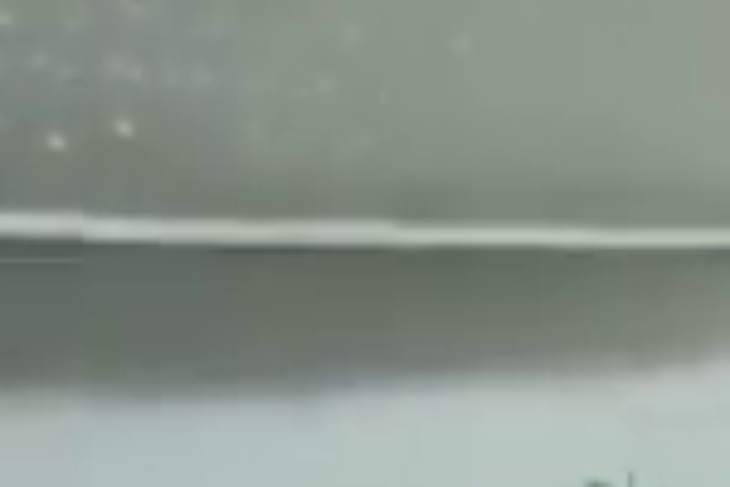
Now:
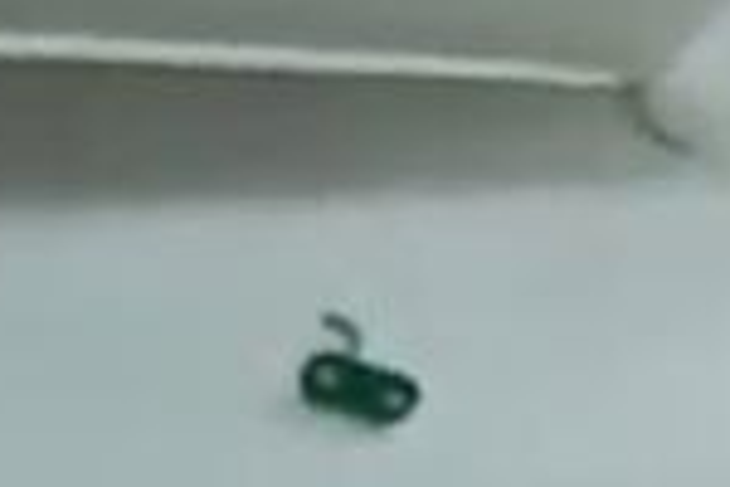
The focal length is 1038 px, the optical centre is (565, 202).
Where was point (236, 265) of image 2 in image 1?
[496, 439]
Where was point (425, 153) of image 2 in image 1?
[669, 323]
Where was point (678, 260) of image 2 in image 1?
out of view
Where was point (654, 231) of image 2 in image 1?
out of view
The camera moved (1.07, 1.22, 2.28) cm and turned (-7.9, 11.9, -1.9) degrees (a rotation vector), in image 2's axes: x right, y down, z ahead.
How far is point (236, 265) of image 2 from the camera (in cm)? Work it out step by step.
In image 1: (496, 439)
Lens distortion: too large to triangulate
Depth by eye ≈ 38.0 cm
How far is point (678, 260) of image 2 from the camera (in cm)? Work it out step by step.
In image 1: out of view, so can't triangulate
Depth by eye ≈ 56.0 cm
